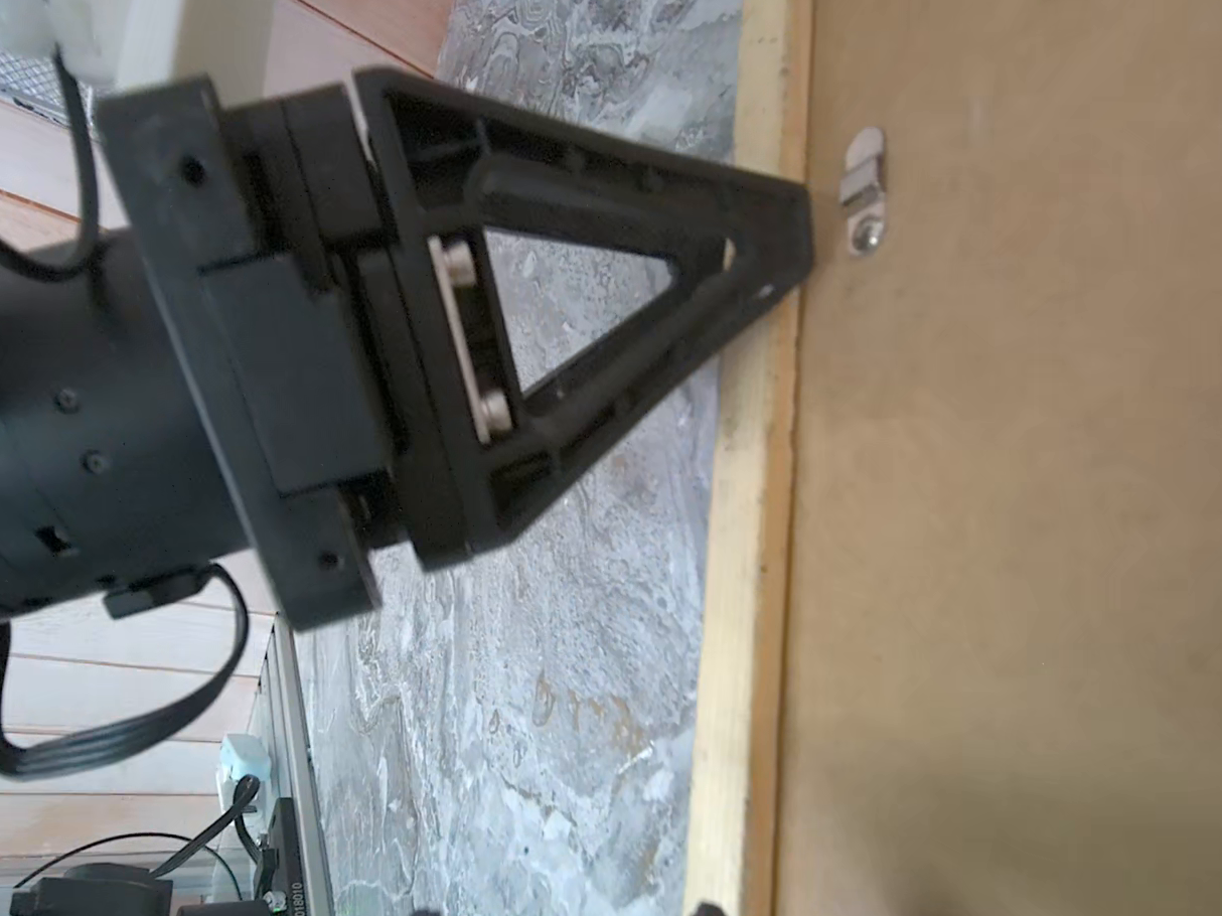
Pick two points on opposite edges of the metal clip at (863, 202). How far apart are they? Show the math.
Physical size ≈ 2.3 cm
Edges: (863, 130), (863, 255)
Size in the image = 255 - 130 = 125 px
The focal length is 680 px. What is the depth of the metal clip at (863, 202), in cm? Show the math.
Distance from the camera = focal length · physical size / size in the image = 680 · 2.3 / 125 = 12.5 cm
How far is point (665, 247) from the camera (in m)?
0.128
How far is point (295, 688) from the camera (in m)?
0.553
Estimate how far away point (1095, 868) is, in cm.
8.4
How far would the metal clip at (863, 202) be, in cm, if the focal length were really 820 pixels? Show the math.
Distance from the camera = focal length · physical size / size in the image = 820 · 2.3 / 125 = 15.1 cm
